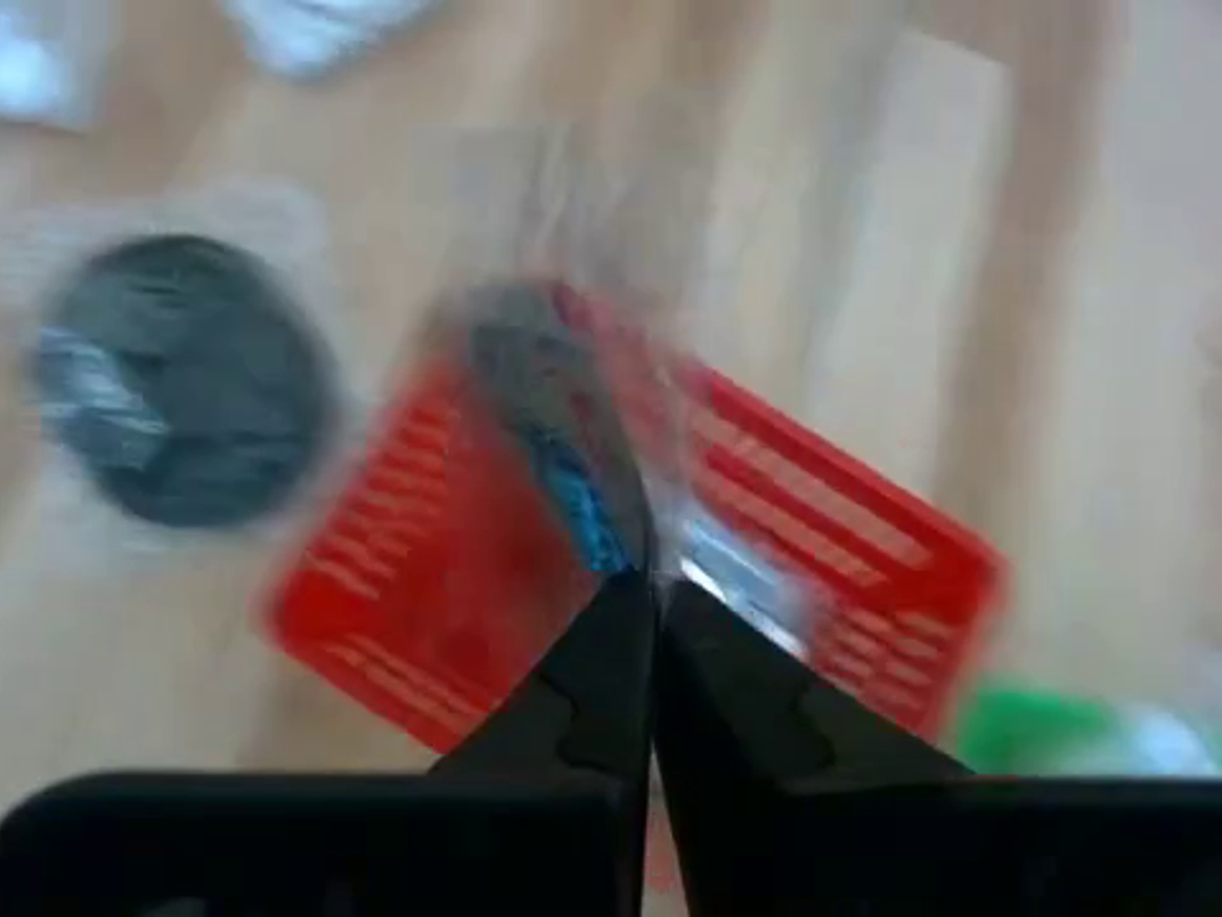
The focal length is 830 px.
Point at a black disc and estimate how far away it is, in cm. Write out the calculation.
Position in the image: (182, 368)
Opposite edges: (89, 263), (282, 497)
Apparent size = √((282 − 89)² + (497 − 263)²) = 303 px
Actual size ≈ 9.6 cm
Depth = focal length × actual size ÷ apparent size = 830 × 9.6 ÷ 303 = 26.3 cm
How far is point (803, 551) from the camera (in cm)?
25.1
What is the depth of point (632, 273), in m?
0.279
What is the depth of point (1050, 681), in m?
0.263
